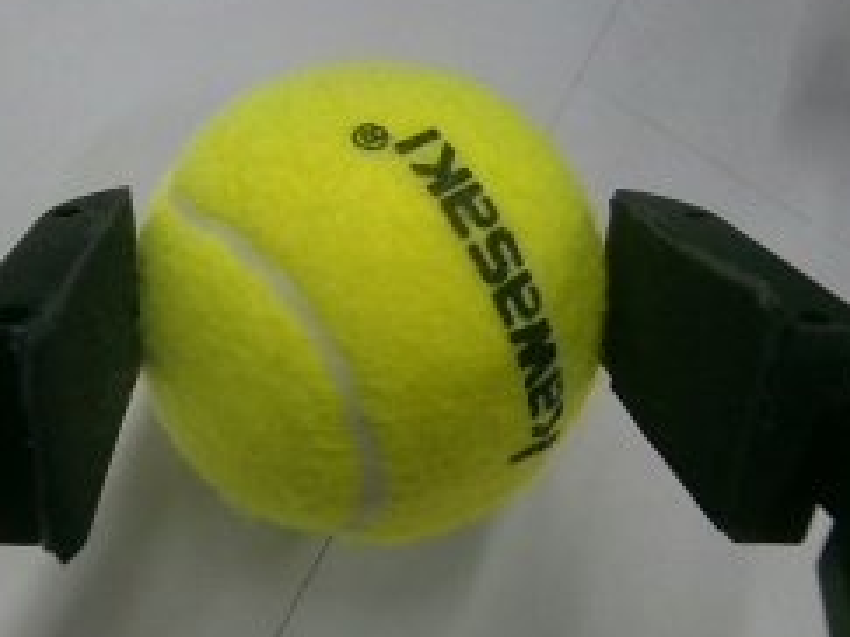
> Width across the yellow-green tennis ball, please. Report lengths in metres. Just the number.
0.058
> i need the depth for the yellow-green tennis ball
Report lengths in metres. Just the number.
0.078
